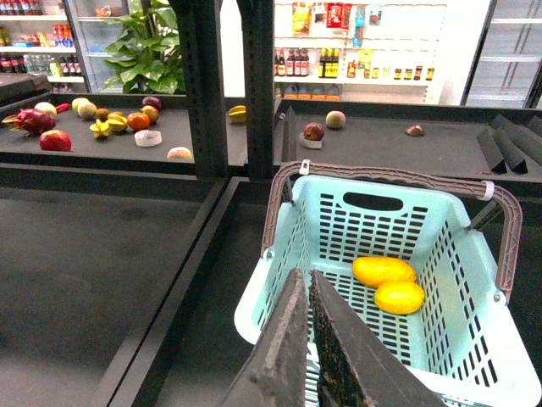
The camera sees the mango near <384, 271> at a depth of 62.3 cm.
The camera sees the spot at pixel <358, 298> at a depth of 62.7 cm.
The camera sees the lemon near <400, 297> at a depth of 58.1 cm.
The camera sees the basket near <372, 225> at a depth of 64.8 cm.
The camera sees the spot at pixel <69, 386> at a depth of 48.9 cm.
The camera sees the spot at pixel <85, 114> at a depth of 157.5 cm.
